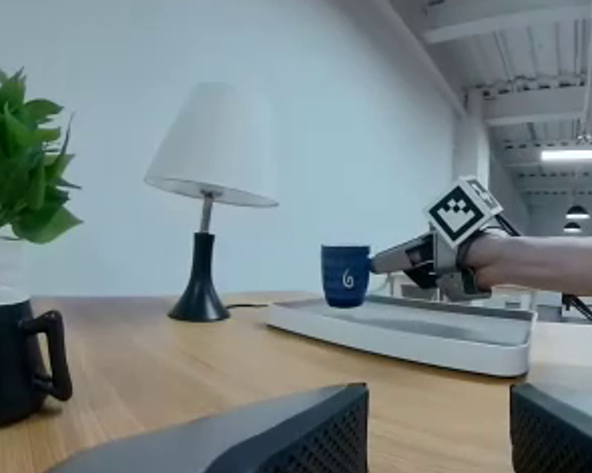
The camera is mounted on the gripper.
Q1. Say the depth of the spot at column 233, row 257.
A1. 1.34 meters

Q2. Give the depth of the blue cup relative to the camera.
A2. 0.43 meters

